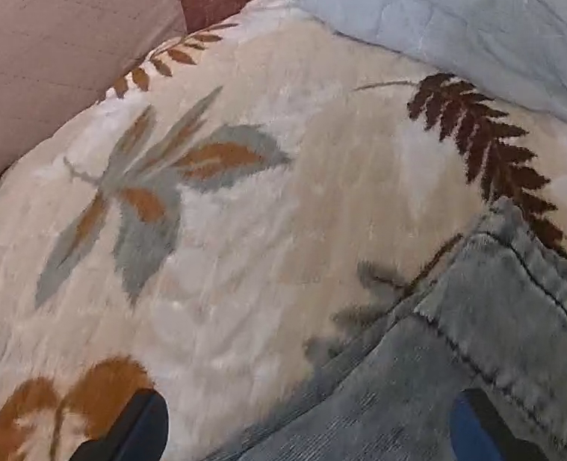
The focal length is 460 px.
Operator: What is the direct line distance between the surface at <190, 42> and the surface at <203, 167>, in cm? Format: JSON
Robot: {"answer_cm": 14.9}
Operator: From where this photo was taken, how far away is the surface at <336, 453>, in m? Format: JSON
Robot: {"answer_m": 0.159}
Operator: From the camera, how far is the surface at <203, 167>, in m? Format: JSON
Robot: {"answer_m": 0.267}
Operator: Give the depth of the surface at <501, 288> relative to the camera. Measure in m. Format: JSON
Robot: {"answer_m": 0.187}
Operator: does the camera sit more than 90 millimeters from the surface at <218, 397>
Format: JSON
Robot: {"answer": true}
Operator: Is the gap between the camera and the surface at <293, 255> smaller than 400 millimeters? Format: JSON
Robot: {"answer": true}
